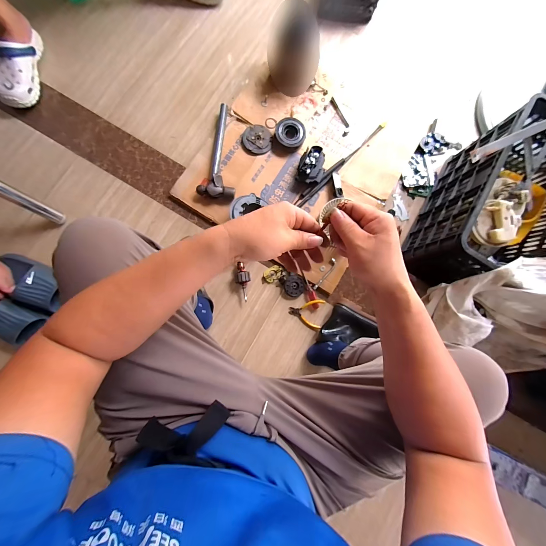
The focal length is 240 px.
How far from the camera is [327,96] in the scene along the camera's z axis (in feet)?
2.939

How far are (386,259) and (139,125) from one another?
98.5cm

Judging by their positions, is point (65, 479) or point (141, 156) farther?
point (141, 156)

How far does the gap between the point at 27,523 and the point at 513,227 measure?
915 millimetres

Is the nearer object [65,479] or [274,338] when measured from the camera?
[65,479]

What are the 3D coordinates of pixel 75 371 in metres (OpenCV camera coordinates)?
(-0.197, 0.099, 0.243)

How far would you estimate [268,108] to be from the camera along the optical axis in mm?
879

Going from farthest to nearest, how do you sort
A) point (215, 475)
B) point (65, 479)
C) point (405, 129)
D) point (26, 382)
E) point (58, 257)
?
point (405, 129) > point (58, 257) > point (215, 475) > point (26, 382) > point (65, 479)

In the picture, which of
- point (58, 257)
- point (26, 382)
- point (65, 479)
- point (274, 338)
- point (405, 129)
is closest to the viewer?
point (65, 479)

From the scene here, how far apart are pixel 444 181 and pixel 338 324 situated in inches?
25.06

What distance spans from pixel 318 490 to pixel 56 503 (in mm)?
371

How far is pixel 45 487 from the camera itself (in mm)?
173

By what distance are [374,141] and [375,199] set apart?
22.4 cm

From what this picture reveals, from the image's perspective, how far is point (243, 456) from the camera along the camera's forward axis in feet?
1.124

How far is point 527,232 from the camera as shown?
2.680 ft

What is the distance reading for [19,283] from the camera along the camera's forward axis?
2.182ft

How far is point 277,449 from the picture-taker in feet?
1.185

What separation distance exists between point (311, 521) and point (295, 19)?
104.6 cm

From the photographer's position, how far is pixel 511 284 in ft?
1.899

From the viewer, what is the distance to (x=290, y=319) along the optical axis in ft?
2.633

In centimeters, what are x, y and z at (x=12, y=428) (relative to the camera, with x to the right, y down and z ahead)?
(-19.7, 11.8, 18.4)

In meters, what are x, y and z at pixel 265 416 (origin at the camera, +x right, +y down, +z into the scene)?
(-0.012, 0.222, 0.376)

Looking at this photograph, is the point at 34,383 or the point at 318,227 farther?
the point at 318,227
